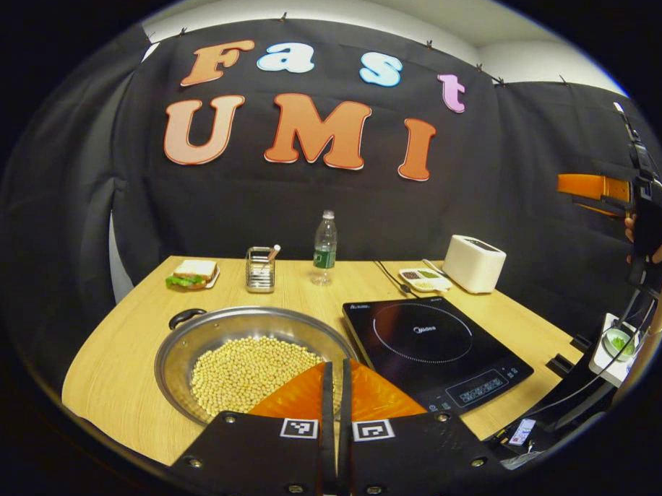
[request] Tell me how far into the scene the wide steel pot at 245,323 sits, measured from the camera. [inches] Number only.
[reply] 13.9
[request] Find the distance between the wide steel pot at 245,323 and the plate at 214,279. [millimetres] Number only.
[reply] 286
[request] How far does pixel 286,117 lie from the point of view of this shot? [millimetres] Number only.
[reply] 692
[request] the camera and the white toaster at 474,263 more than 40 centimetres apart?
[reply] Yep.
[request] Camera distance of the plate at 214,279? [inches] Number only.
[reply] 22.6
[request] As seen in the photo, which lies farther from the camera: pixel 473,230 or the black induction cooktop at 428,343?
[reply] pixel 473,230
